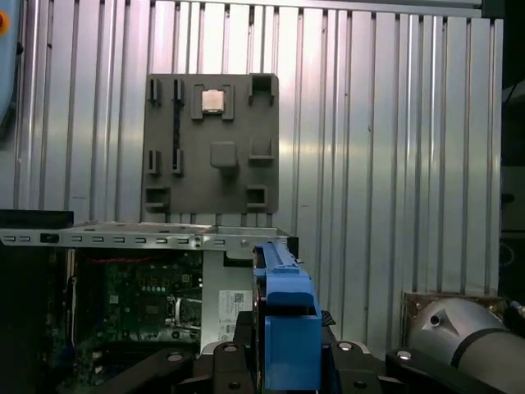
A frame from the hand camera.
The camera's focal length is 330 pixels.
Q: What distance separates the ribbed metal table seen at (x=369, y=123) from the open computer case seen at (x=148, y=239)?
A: 388 mm.
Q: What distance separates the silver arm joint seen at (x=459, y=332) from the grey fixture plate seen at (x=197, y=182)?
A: 432 mm.
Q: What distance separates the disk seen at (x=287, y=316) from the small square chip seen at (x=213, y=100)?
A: 434 mm.
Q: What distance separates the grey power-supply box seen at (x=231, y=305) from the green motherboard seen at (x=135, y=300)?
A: 212 mm.
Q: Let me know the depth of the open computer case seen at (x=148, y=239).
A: 338 mm.
